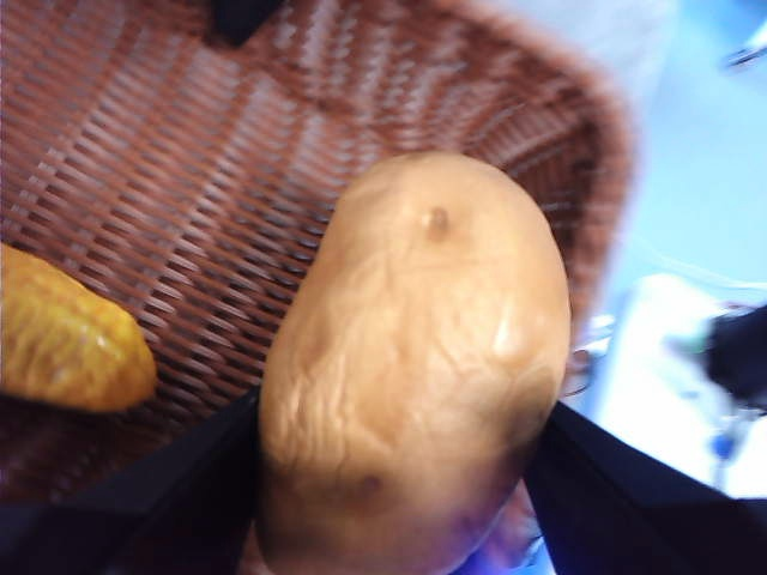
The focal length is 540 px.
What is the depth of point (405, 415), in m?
0.083
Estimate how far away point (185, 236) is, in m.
0.215
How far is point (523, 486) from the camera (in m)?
0.117
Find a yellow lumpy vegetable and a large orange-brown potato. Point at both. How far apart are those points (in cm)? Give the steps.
Yellow lumpy vegetable: at (66, 347), depth ≈ 19.3 cm
Large orange-brown potato: at (420, 359), depth ≈ 8.3 cm
Gap across the image ≈ 12.0 cm
Depth gap = 19.3 - 8.3 = 11.0 cm
Total distance = √(gap across the image² + depth gap²) = √(12.0² + 11.0²) = 16.3 cm
